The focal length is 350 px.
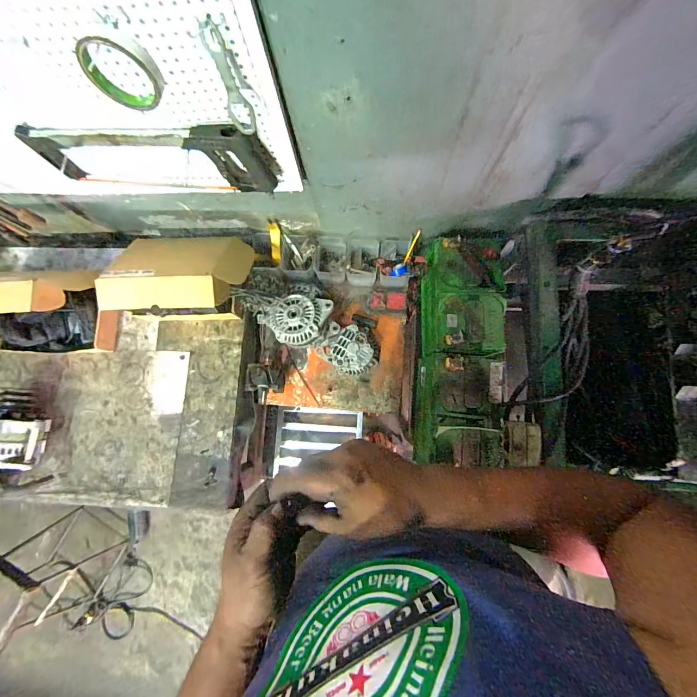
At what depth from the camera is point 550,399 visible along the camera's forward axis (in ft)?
2.279

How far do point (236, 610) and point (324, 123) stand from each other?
665 mm

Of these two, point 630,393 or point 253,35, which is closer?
point 253,35

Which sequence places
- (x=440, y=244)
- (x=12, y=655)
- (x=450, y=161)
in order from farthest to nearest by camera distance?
1. (x=12, y=655)
2. (x=440, y=244)
3. (x=450, y=161)

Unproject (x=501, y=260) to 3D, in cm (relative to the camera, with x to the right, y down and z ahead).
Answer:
(40.6, -23.5, 94.3)

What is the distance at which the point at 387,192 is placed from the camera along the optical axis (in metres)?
0.761

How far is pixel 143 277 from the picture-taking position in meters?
0.817

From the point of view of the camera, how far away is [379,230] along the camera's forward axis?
93.9 cm

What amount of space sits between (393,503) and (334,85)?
55.9cm

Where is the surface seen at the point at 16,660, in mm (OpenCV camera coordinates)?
(-1204, 1131, 1282)

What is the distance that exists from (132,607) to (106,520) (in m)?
0.341

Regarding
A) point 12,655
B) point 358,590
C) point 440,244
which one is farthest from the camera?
point 12,655

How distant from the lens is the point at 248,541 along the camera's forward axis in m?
0.330

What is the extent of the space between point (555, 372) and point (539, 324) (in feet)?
0.340

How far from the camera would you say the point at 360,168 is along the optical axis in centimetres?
70.2

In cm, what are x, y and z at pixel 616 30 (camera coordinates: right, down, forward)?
(31.8, -37.7, 41.9)

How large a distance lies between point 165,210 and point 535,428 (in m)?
1.015

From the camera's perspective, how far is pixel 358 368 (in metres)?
0.969

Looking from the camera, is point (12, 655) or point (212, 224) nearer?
point (212, 224)

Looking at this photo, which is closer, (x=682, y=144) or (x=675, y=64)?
(x=675, y=64)

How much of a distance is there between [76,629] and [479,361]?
1712 millimetres

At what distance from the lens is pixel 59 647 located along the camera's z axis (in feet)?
4.254

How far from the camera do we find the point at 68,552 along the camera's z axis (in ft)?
4.494
